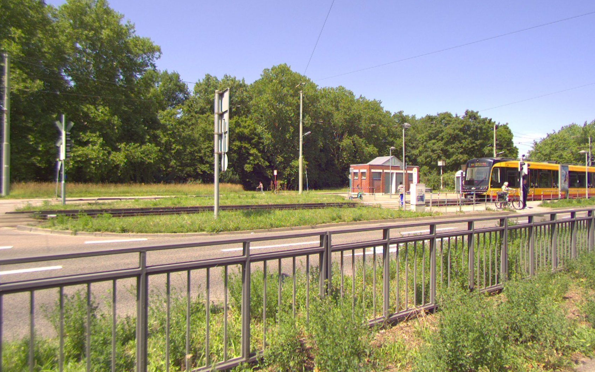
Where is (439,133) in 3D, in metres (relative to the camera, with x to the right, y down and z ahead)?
(28.45, -10.17, 70.41)

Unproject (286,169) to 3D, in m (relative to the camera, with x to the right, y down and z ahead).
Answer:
(-1.91, -2.76, 59.13)

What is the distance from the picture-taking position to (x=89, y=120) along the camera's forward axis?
37.4 meters

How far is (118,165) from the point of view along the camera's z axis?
37.6 metres

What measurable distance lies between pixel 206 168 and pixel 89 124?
53.2 ft

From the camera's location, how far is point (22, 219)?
38.3 feet

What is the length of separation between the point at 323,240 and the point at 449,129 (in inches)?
2576

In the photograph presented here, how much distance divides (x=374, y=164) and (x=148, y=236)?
106ft

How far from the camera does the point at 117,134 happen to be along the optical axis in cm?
4179

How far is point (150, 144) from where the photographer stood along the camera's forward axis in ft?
136

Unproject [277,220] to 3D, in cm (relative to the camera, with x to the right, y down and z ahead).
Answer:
(-73, 118, 1234)

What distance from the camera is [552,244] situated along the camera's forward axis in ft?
19.8

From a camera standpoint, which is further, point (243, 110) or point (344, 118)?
point (344, 118)

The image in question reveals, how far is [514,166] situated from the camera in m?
22.9

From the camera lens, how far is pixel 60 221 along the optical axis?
10.3 metres

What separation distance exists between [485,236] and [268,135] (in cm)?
5366

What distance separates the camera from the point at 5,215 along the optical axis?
1290cm

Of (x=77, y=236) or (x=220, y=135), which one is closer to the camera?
(x=77, y=236)

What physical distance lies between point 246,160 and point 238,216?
148ft

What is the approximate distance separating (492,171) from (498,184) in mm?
9271

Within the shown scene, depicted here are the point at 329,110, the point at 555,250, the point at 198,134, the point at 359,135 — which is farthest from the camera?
the point at 359,135

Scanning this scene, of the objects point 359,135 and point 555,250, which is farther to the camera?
point 359,135

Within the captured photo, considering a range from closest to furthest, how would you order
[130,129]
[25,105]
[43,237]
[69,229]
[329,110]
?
[43,237]
[69,229]
[25,105]
[130,129]
[329,110]
